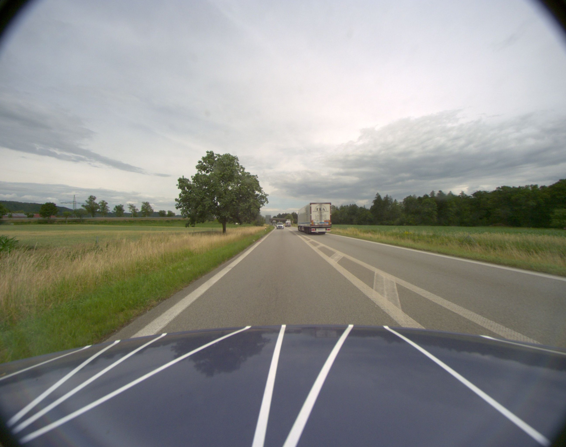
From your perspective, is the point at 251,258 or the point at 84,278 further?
the point at 251,258

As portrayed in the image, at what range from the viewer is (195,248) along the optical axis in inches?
486

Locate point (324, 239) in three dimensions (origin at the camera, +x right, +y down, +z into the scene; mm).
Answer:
(3861, 1321, 19059)

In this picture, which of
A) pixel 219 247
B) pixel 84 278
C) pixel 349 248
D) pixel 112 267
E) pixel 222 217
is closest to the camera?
pixel 84 278

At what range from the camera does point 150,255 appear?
30.0 feet

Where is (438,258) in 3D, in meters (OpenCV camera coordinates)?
(6.64, 1.41, 8.55)

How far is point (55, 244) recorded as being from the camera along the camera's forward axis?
49.3 ft

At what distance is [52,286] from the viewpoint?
5.06 meters

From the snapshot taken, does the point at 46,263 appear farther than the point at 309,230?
No

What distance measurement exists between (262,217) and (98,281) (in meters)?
24.7

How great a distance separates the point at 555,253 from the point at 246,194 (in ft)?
82.9

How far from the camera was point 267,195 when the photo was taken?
30.1 m

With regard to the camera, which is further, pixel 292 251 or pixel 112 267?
pixel 292 251

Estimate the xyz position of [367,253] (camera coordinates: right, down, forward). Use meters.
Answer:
(4.35, 1.42, 10.33)

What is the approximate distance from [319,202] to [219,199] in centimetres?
1278

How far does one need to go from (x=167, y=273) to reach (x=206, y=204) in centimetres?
1820

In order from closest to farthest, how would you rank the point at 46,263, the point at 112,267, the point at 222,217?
the point at 112,267 → the point at 46,263 → the point at 222,217

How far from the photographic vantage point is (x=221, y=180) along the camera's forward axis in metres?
28.0

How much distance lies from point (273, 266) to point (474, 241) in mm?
15498

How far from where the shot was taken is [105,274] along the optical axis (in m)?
6.14

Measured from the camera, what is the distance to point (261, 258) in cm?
967

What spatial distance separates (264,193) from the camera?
98.2 ft

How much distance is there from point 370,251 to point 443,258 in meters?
3.22
